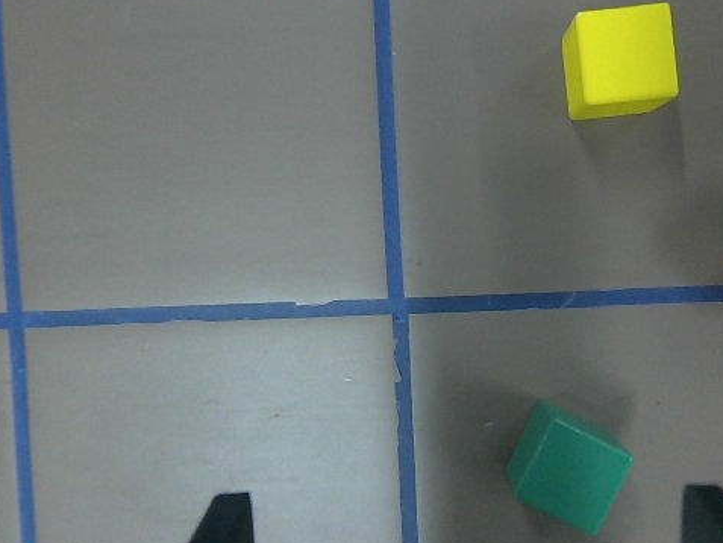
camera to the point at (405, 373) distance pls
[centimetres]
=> 43.0 centimetres.
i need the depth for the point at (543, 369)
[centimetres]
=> 42.1 centimetres.
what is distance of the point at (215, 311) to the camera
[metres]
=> 0.440 metres.
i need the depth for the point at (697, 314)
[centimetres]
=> 41.1 centimetres.
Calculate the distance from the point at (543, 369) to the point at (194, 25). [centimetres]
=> 29.8 centimetres.
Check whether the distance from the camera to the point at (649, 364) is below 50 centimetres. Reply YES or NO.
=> YES.
